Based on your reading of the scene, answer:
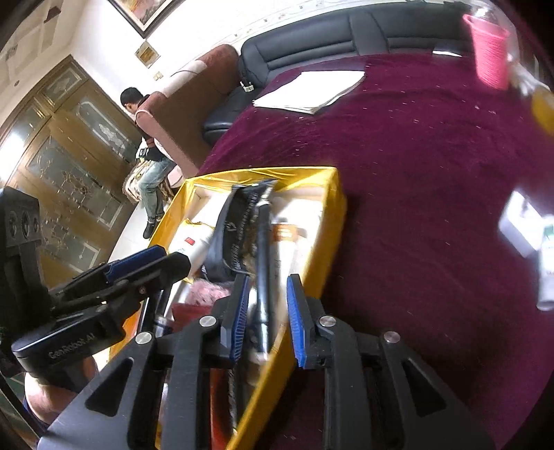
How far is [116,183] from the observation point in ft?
7.65

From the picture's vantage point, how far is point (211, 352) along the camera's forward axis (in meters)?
0.07

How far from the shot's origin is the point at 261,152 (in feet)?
1.05

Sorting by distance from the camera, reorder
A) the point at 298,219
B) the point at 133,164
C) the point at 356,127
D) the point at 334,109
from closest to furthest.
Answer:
the point at 298,219
the point at 356,127
the point at 334,109
the point at 133,164

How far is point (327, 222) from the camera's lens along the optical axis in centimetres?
16.8

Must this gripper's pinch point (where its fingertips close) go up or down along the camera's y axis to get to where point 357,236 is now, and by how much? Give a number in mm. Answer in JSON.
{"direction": "up", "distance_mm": 28}

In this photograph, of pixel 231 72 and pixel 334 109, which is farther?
pixel 231 72

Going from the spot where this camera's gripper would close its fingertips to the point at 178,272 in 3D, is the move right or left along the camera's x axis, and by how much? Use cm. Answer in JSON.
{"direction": "left", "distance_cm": 5.9}

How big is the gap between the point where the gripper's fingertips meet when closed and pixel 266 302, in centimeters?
3.6

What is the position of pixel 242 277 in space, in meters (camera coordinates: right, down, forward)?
(-0.013, 0.027, 0.113)

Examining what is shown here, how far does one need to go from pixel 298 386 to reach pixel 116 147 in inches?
127.00

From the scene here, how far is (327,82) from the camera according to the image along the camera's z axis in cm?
34.9

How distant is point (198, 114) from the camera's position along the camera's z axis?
1.18 m

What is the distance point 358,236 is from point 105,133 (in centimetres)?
322.3

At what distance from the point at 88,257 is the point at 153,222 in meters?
1.35

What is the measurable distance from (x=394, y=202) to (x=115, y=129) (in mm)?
3283

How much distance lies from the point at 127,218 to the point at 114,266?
2.96 meters

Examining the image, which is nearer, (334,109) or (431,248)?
(431,248)

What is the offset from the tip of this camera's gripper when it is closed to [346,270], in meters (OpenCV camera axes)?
(0.067, 0.000, 0.041)

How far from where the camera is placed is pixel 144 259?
0.16 metres

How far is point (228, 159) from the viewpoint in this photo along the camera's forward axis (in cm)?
35.2

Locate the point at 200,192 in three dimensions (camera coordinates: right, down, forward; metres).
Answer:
(-0.098, -0.051, 0.305)

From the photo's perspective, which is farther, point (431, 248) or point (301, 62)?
point (301, 62)

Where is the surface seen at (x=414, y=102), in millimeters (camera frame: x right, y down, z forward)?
(223, -188, 223)

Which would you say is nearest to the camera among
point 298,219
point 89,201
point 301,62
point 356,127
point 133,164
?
point 298,219

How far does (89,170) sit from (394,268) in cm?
311.4

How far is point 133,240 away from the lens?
6.630 feet
